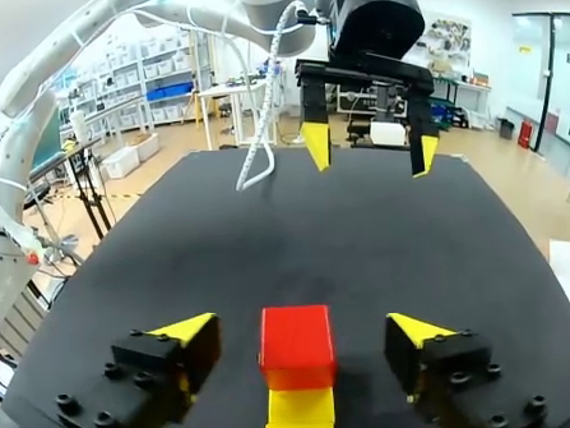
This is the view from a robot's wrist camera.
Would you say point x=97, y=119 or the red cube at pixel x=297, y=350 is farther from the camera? Point x=97, y=119
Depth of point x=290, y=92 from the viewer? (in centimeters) 372.2cm
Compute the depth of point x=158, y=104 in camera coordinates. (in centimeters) 415.3cm
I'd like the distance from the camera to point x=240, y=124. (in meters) 2.873m
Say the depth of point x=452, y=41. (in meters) 3.026m
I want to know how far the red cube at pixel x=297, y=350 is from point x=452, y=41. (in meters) 4.824m
